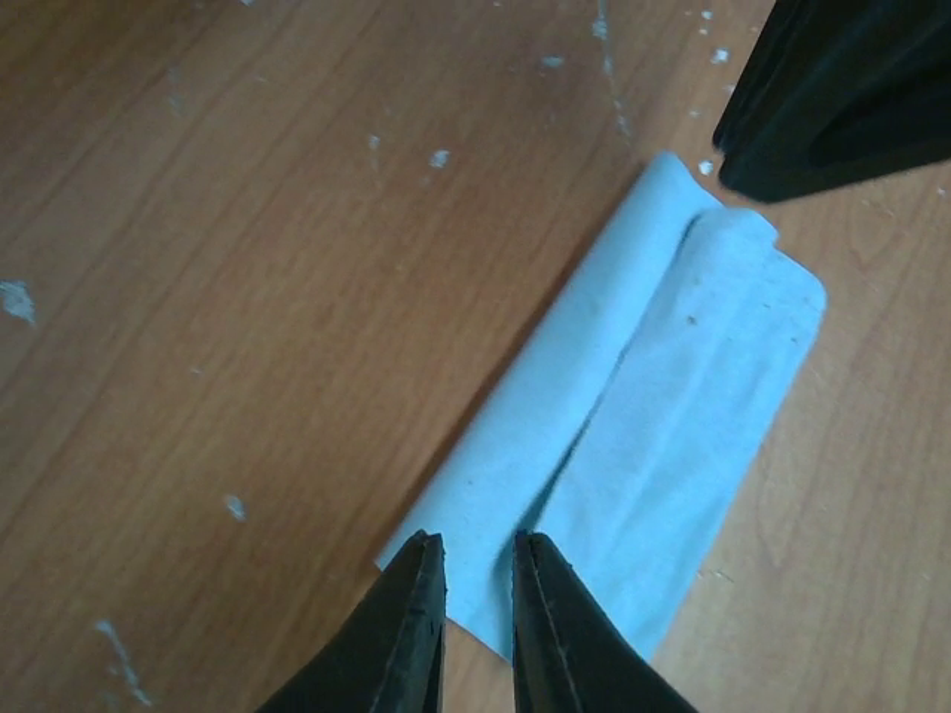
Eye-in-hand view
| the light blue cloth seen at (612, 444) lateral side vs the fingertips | right |
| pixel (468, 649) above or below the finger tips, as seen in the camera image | below |
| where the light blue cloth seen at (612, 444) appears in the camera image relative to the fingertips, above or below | above |
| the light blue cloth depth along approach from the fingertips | 2 inches |
